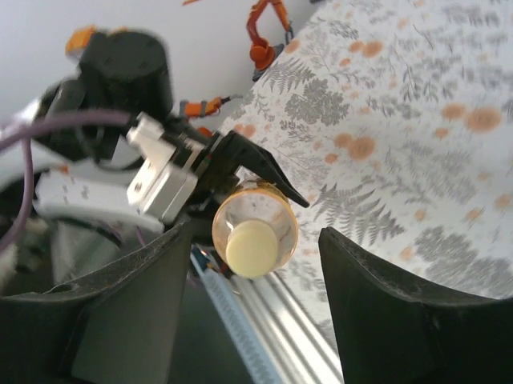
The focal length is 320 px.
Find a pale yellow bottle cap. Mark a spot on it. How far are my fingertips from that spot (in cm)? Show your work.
Where the fingertips would meet: pixel (254, 231), depth ≈ 14.9 cm
Pale yellow bottle cap: pixel (252, 248), depth ≈ 17.8 cm
Ahead = object depth - fingertip depth = 17.8 - 14.9 = 2.9 cm
Right of the fingertips ≈ -0.2 cm
Down from the fingertips ≈ 1.4 cm
Distance = √(ahead² + right² + down²) = √(2.9² + (-0.2)² + 1.4²) = 3.2 cm
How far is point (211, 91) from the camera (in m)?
0.817
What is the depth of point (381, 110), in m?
0.546
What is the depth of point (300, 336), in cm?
47.3
